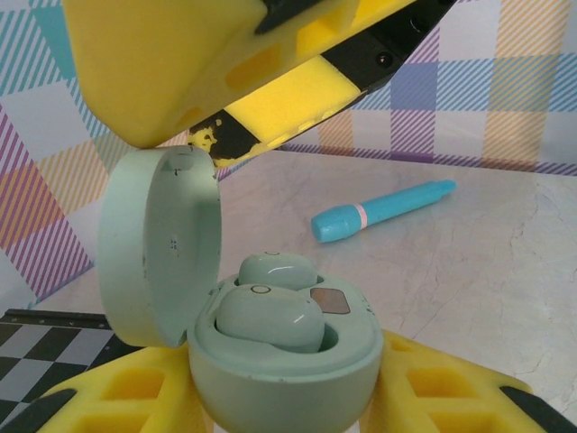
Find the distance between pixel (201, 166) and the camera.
The depth is 0.079 metres.

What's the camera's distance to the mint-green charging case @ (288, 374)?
0.054 metres, roughly.

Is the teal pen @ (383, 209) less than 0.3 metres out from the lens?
No.

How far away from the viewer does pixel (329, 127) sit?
Somewhere near 0.825 metres.

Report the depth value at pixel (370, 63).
Roughly 0.124 metres.

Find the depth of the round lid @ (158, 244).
0.057 metres or so.

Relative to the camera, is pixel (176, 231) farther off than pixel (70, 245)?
No.

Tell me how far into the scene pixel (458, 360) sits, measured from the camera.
I'd say 0.069 metres.

